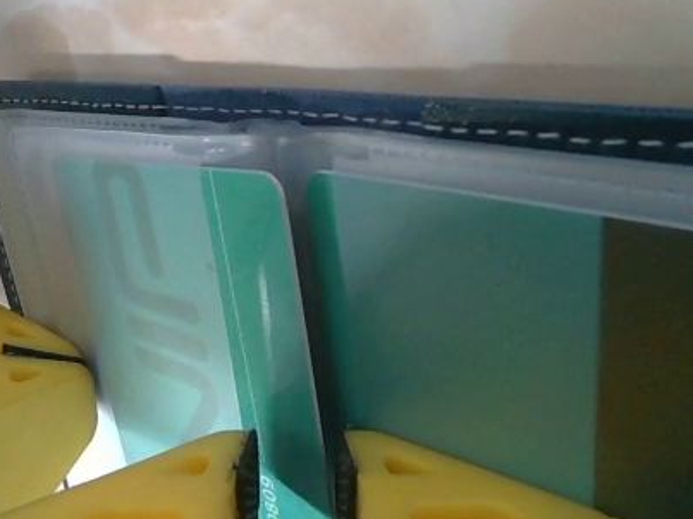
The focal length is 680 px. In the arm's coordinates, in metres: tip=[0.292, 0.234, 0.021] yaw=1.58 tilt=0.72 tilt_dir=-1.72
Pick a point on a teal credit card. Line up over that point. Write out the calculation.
Teal credit card: at (260, 306)
Where the gripper would land: (298, 463)
Gap right in the picture ~ -0.005 m
Gap up in the picture ~ 0.023 m
Picture right, in the arm's axes = (cos(yaw), sin(yaw)) = (cos(1.58), sin(1.58)) = (-0.009, 1.000)
Picture up, in the arm's axes = (-sin(yaw), cos(yaw)) = (-1.000, -0.009)
Move = gap right * picture right + gap up * picture up = -0.005 * (-0.009, 1.000) + 0.023 * (-1.000, -0.009) = (-0.023, -0.005) m
Target = tip + move = (0.292, 0.234) + (-0.023, -0.005) = (0.269, 0.229) m
Length of the move = sqrt((-0.023)**2 + (-0.005)**2) = 0.024 m
Already lined up (within 0.02 m)? 0.024 >= 0.02, so no
